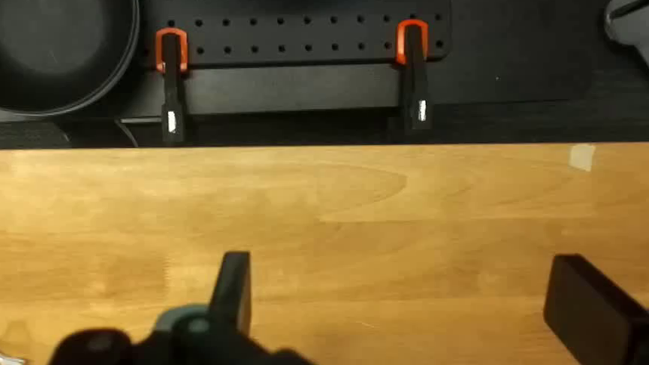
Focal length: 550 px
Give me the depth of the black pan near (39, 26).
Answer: Looks like 0.496 m.
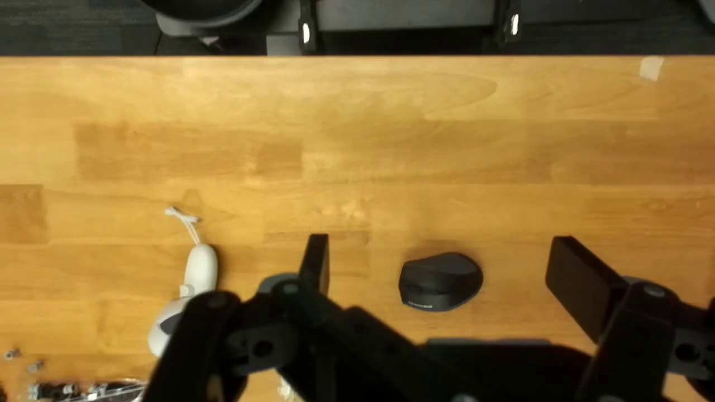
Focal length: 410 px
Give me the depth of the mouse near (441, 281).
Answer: Looks like 0.489 m.
